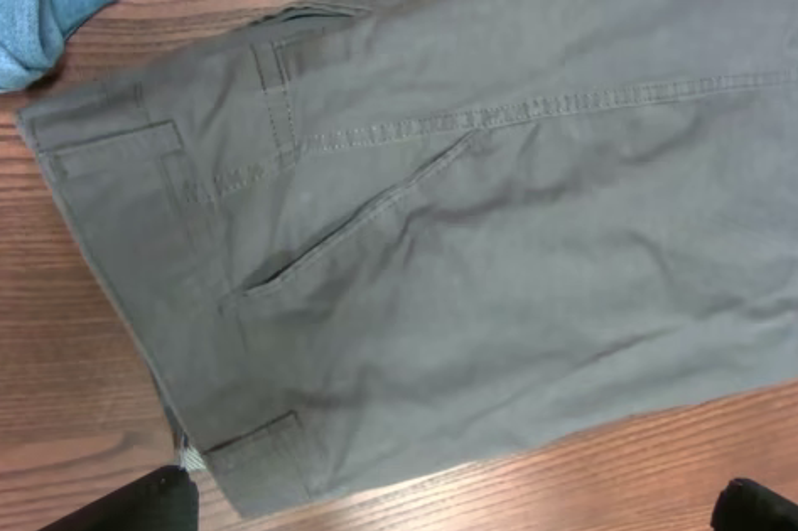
Input: lateral offset of the grey garment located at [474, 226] from the end effector's fingertips. Roughly is fine. Answer in a sentence.
Output: The left-right offset of the grey garment with respect to the end effector is 1 centimeter to the right.
Input: Would the grey garment remain out ahead of the end effector after it moves 14 centimeters forward? (Y/N)
Output: Y
